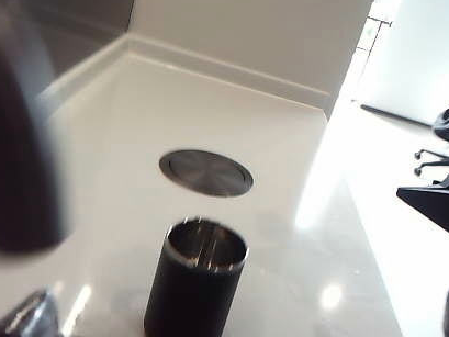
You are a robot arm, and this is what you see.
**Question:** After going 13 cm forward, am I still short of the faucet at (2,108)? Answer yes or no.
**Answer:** No

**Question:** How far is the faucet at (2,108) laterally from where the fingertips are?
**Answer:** Left 71 mm

